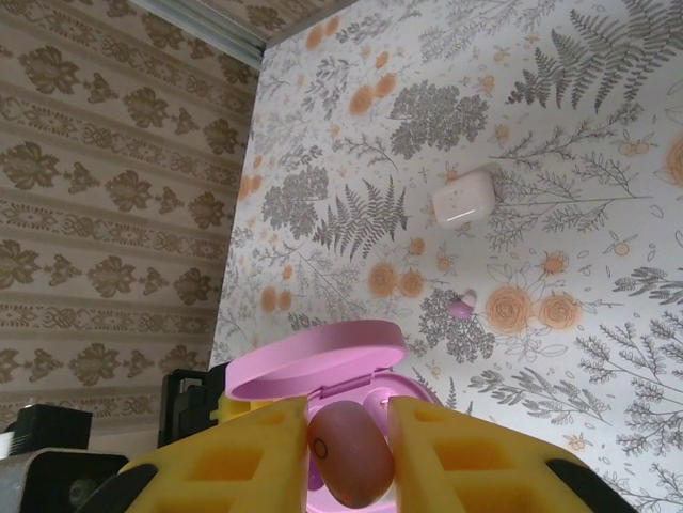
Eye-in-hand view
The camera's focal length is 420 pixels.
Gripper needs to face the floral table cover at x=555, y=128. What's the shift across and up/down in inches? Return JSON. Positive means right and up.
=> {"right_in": 7.2, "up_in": 0.8}
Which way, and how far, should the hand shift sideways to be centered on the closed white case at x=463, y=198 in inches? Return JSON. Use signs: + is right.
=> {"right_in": 4.4}
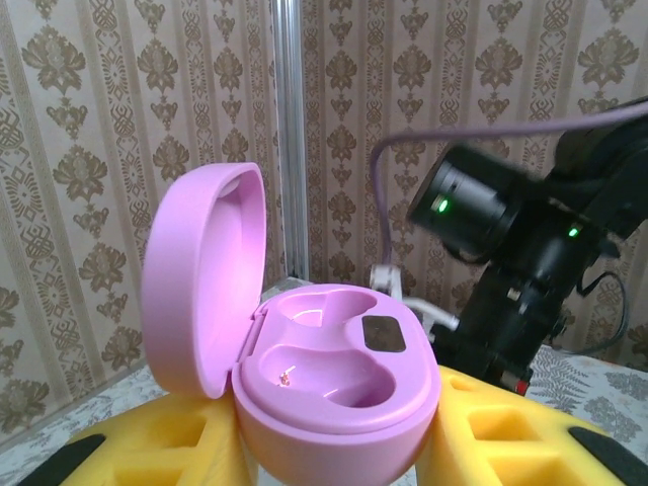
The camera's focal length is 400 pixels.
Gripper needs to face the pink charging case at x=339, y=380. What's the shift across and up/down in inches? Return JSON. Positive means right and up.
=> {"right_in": 0.0, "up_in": 0.5}
